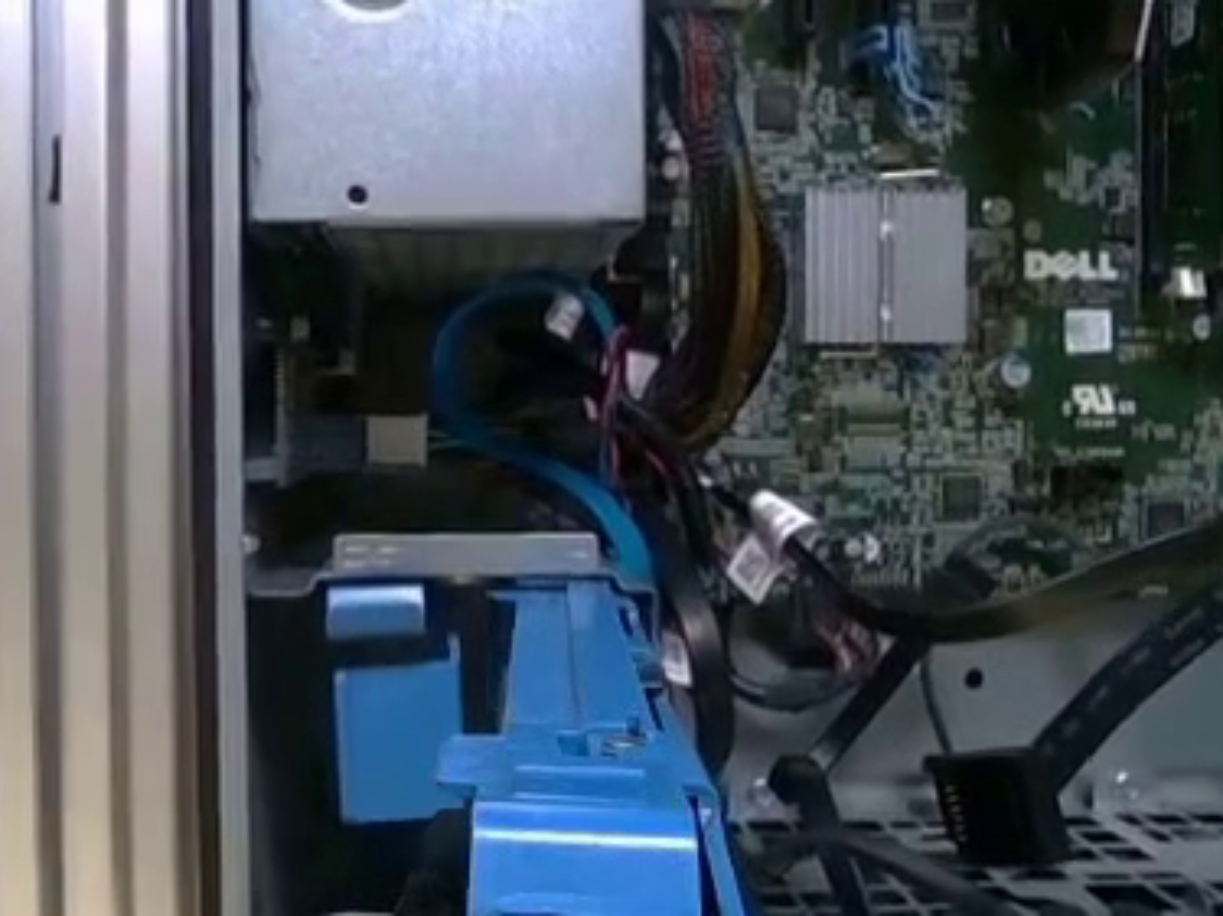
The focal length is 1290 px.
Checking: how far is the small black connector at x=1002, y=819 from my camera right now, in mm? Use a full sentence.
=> Along the camera's viewing axis, the small black connector at x=1002, y=819 is 157 millimeters out.
